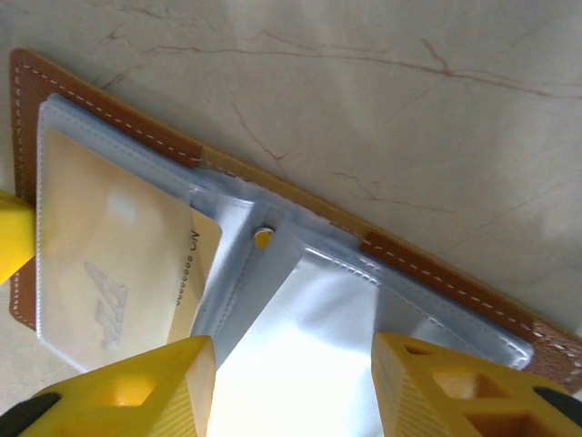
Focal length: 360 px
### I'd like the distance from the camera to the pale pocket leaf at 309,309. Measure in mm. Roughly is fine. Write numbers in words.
eighty-five millimetres

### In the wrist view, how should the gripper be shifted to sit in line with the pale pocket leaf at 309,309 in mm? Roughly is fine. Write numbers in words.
right: four millimetres, then up: fifteen millimetres

